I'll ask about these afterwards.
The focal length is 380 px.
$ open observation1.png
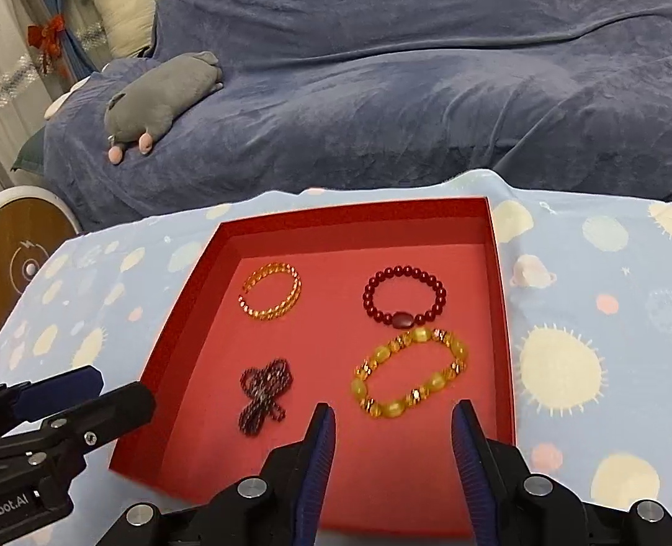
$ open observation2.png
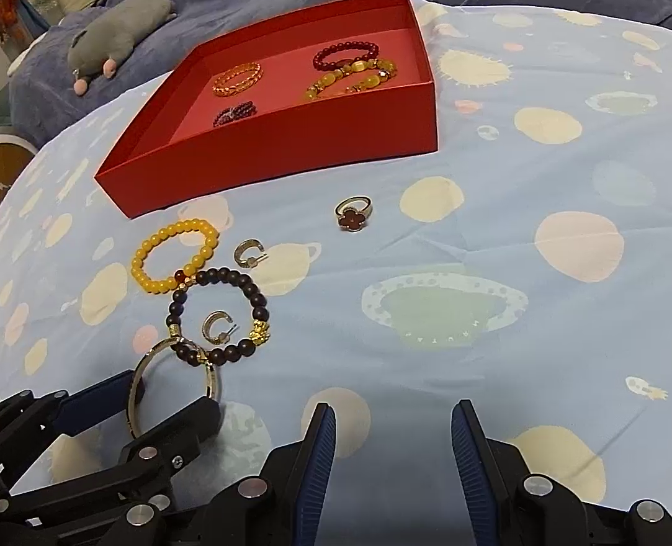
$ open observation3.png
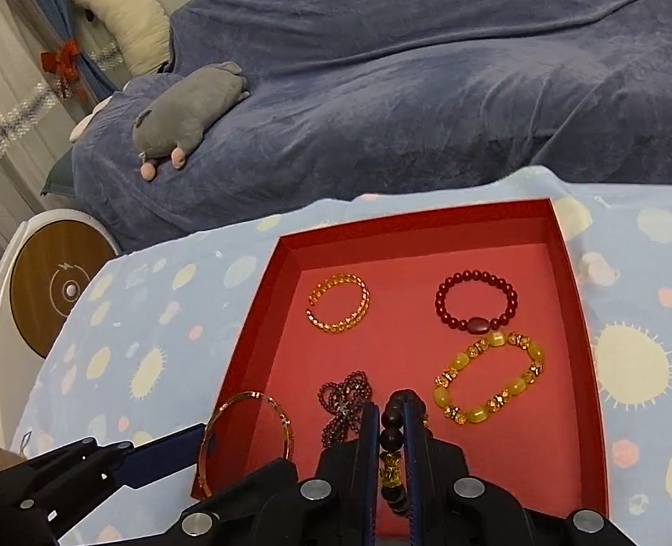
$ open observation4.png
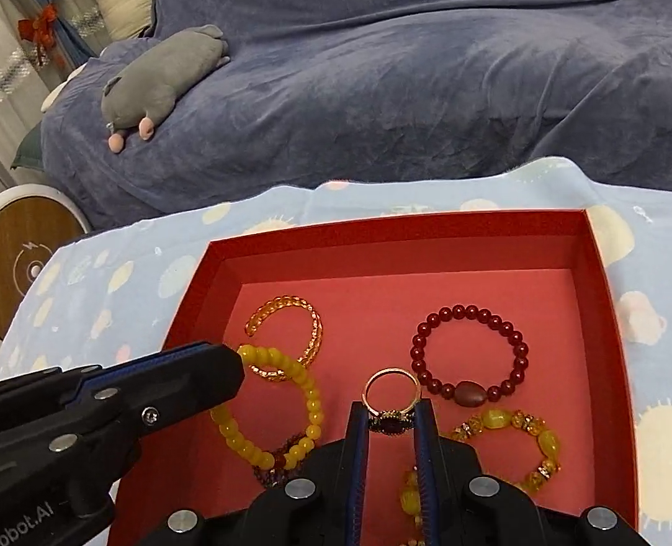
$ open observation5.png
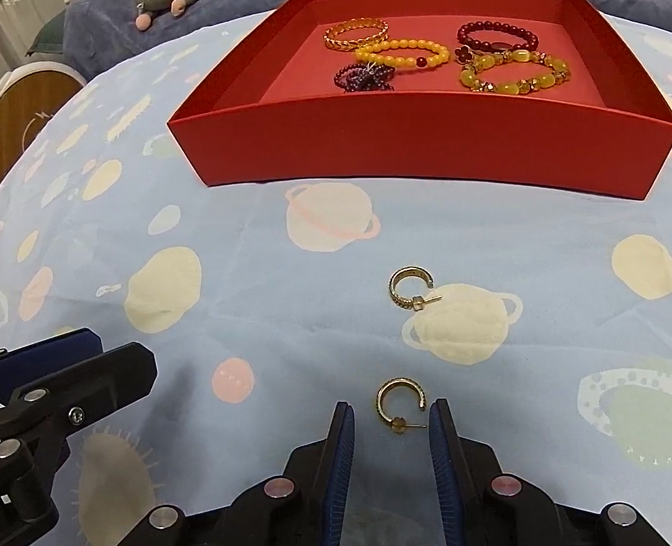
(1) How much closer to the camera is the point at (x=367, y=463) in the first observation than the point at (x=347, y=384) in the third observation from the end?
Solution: 6.4 cm
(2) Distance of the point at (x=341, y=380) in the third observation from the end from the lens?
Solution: approx. 28.4 cm
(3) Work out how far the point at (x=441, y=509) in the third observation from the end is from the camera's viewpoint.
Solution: approx. 6.7 cm
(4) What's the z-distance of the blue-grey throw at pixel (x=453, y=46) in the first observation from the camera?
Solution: approx. 91.0 cm
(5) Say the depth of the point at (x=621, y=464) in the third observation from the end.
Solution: approx. 16.0 cm
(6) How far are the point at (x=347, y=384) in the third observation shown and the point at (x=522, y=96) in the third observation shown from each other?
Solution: approx. 67.3 cm
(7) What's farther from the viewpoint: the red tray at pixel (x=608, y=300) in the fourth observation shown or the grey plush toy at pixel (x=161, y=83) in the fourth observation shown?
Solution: the grey plush toy
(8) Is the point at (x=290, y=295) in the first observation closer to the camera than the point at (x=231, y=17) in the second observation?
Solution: yep
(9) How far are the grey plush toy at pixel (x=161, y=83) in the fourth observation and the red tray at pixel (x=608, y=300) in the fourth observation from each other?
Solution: approx. 106.0 cm
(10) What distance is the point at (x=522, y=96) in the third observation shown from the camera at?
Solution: approx. 64.4 cm
